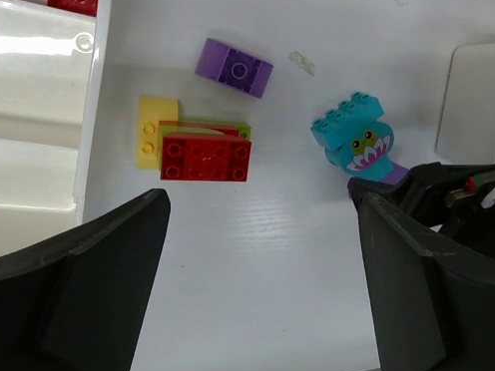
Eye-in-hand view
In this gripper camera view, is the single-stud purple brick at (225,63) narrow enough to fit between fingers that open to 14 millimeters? No
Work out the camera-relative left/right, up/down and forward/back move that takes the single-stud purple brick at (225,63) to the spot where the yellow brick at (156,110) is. 56 millimeters to the left, 39 millimeters down and 4 millimeters back
